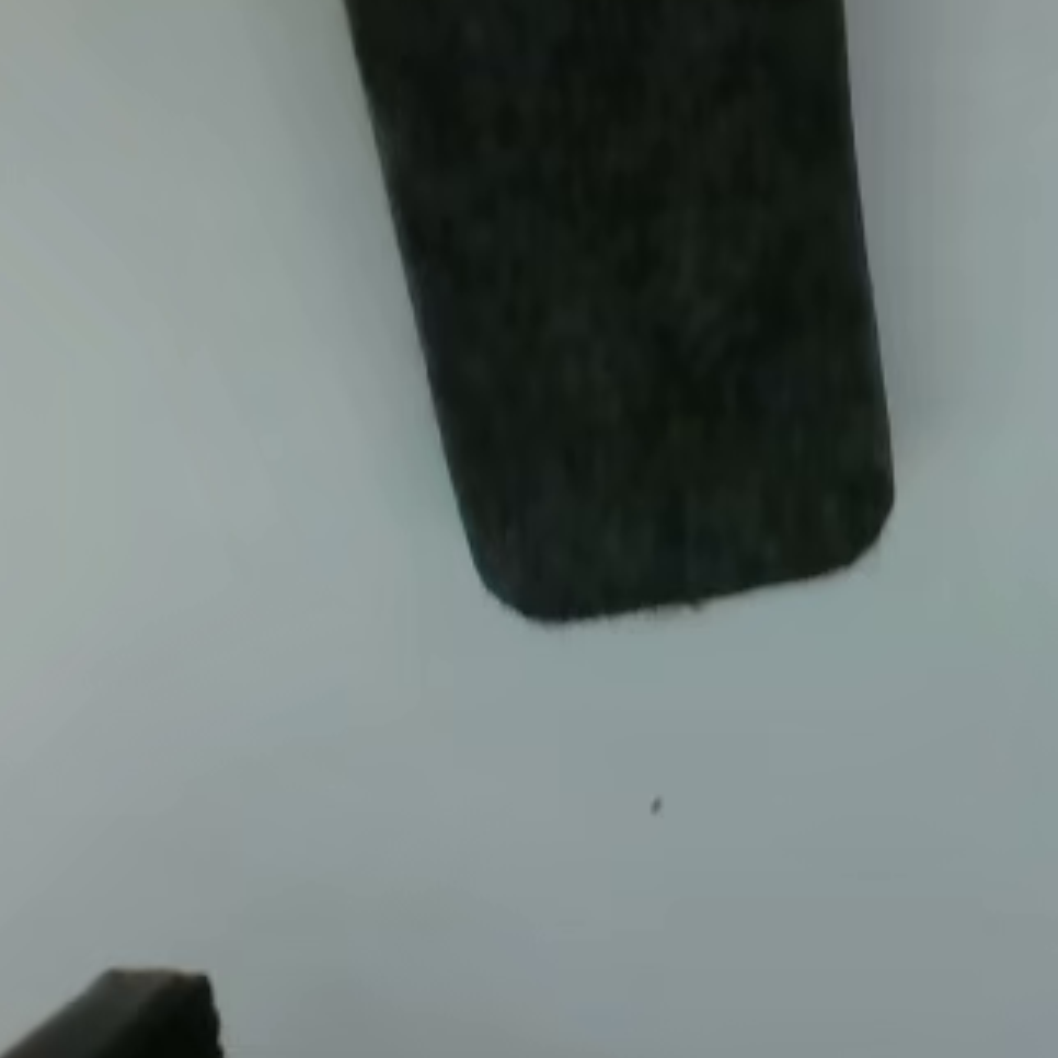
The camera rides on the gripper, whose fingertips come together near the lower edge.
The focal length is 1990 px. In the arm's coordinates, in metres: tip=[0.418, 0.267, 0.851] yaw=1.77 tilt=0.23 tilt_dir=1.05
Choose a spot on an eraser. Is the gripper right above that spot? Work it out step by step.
Eraser: pixel (606, 169)
Going straight down, the gripper lands at: (635, 303)
Offset right in the picture ≈ -0.002 m
Offset up in the picture ≈ 0.015 m
Picture right, in the arm's axes = (cos(yaw), sin(yaw)) = (cos(1.77), sin(1.77)) = (-0.198, 0.980)
Picture up, in the arm's axes = (-sin(yaw), cos(yaw)) = (-0.980, -0.198)
Move = offset right × picture right + offset up × picture up = -0.002 × (-0.198, 0.980) + 0.015 × (-0.980, -0.198) = (-0.014, -0.005) m
Goal = tip + move = (0.418, 0.267) + (-0.014, -0.005) = (0.404, 0.262) m
Distance to move = √((-0.014)² + (-0.005)²) = 0.015 m
Lined up (within 0.02 m)? 0.015 < 0.02, so yes
